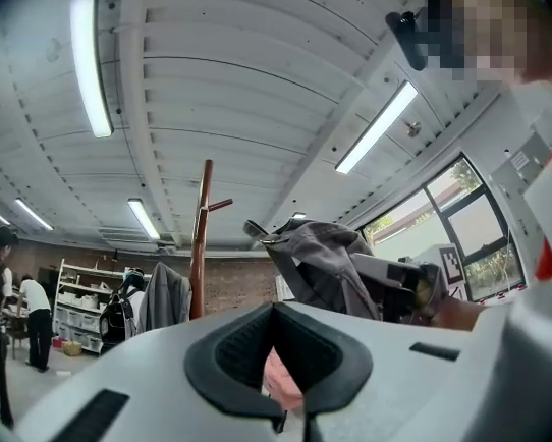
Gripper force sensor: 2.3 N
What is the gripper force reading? The gripper force sensor reads 2.3 N.
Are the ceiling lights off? No, they're on.
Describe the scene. A wide-angle view from a gripper shows a room with a white ribbed ceiling, long strip lights and a brick wall at the back. Grey garments hang near a brown wooden pole, with shelves of bins and people on the left. A window is on the right, and a person whose face is blurred is at the top right.
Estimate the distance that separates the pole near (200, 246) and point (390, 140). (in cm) 248 cm
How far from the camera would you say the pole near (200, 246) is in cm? About 34 cm.
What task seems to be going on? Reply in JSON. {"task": "handling a grey garment near a wooden coat stand"}
